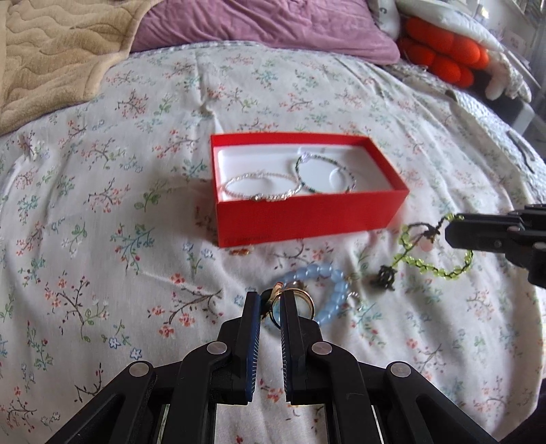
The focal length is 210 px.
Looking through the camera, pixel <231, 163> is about 23 cm away.
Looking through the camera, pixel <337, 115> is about 38 cm away.
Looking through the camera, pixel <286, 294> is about 11 cm away.
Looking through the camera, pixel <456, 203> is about 30 cm away.
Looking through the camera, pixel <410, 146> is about 36 cm away.
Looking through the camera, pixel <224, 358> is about 7 cm away.
